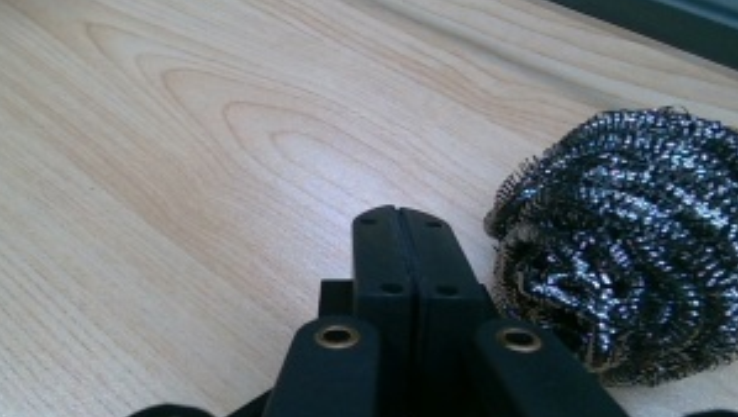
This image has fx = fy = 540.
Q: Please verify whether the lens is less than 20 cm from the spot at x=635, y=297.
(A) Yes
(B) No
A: A
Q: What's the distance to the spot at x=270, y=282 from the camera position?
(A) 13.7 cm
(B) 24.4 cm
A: A
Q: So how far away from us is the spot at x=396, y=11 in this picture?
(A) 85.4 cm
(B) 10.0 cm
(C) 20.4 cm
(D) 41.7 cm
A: C
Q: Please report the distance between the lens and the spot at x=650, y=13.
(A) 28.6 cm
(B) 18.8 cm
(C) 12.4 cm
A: B
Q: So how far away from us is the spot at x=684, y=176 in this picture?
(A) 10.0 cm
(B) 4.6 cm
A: A
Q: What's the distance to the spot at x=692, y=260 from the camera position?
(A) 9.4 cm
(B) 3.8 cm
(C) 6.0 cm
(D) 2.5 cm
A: A
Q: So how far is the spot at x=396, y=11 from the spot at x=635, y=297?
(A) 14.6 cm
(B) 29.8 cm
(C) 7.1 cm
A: A
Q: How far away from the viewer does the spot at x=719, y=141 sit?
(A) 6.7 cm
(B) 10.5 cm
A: B
